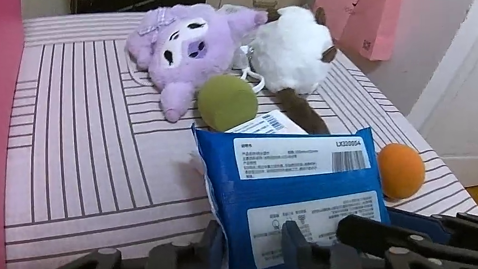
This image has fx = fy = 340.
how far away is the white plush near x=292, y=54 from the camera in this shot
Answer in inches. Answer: 10.8 in
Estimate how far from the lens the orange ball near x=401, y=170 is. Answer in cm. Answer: 22.9 cm
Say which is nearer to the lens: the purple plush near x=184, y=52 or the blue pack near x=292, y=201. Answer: the blue pack
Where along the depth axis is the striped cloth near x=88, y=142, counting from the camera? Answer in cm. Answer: 20.8 cm
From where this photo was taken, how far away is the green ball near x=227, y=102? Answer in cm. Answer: 22.8 cm
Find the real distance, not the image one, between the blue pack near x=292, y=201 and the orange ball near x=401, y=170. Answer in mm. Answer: 105 mm
